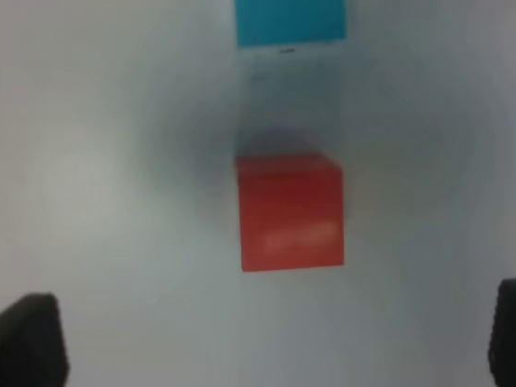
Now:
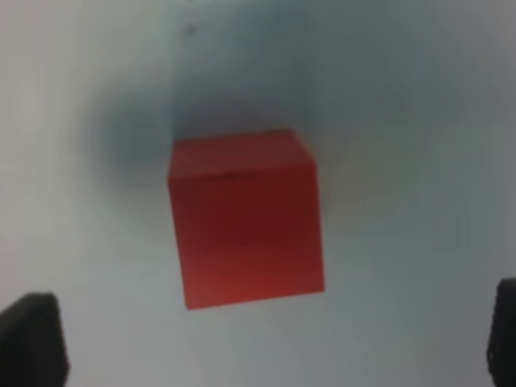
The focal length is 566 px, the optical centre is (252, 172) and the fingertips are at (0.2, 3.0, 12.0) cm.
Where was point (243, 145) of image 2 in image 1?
[288, 161]
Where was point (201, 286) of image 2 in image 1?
[255, 253]
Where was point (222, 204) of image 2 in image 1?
[275, 194]
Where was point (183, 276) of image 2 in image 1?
[242, 245]
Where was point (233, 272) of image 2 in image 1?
[278, 245]
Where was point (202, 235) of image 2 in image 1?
[259, 215]
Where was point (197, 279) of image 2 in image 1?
[252, 248]
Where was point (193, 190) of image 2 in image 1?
[255, 184]
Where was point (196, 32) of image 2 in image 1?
[261, 81]
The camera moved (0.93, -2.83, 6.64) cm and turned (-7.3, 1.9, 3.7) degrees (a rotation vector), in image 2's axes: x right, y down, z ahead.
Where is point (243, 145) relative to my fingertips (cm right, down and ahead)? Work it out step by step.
Match in image 1: (288, 161)
Lens distortion: small
Corrected for the turn = (288, 161) rotated by (7.3, -1.9, -3.7) degrees = (266, 87)
Disparity in y = 87 − 145 = -58 px
Pixels from centre = 87 − 172 = -85 px
Depth = (focal length × move down − pixels from centre × move ahead) / disparity = (566 × (-2.83) − (-85) × 6.64) / (-58) = (-1601.78 − (-564.4)) / (-58) = -1037.38 / (-58) = 17.9 cm
Right of the camera = (x − centre x) × depth / focal length = (243 − 252) × 17.9 / 566 = -0.3 cm
Down from the camera = (y − centre y) × depth / focal length = (145 − 172) × 17.9 / 566 = -0.9 cm
From the fingertips = (right, down, depth) − fingertips = (-0.3, -0.9, 17.9) − (0.2, 3.0, 12.0) = (-0.5, -3.9, 5.9) cm
Between the fingers? no
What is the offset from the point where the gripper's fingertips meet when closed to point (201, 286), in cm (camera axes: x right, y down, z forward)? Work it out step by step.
Match in image 1: (255, 253)
Lens distortion: small
Corrected for the turn = (255, 253) rotated by (7.3, -1.9, -3.7) degrees = (239, 181)
Disparity in y = 181 − 286 = -105 px
Pixels from centre = 181 − 172 = 9 px
Depth = (focal length × move down − pixels from centre × move ahead) / disparity = (566 × (-2.83) − 9 × 6.64) / (-105) = (-1601.78 − 59.76) / (-105) = -1661.54 / (-105) = 15.8 cm
Right of the camera = (x − centre x) × depth / focal length = (201 − 252) × 15.8 / 566 = -1.4 cm
Down from the camera = (y − centre y) × depth / focal length = (286 − 172) × 15.8 / 566 = 3.2 cm
From the fingertips = (right, down, depth) − fingertips = (-1.4, 3.2, 15.8) − (0.2, 3.0, 12.0) = (-1.6, 0.2, 3.8) cm
Between the fingers? no
